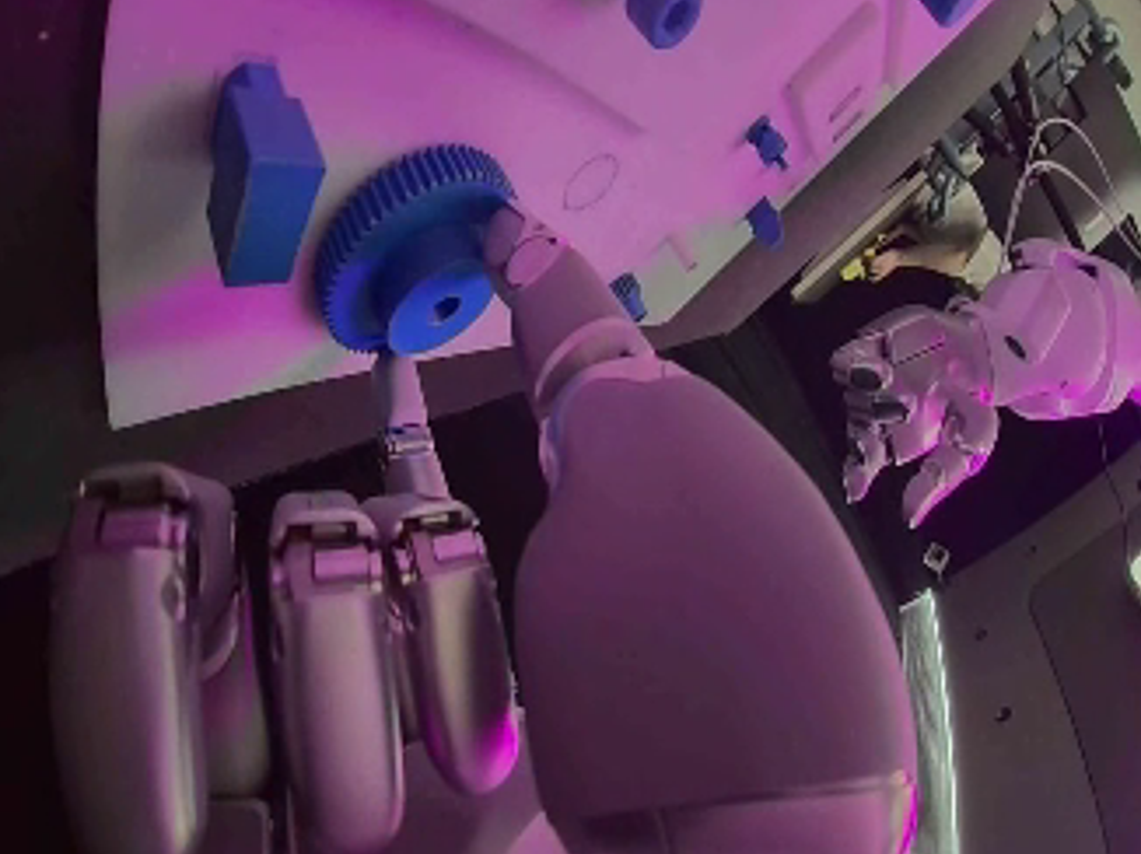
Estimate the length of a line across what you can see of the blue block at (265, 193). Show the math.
Real size ≈ 3.2 cm
Edge pixels: (261, 286), (271, 63)
Size in pixels = √((271 - 261)² + (286 - 63)²) = 223 px
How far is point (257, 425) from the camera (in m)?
0.160
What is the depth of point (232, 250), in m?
0.062
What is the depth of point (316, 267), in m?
0.112
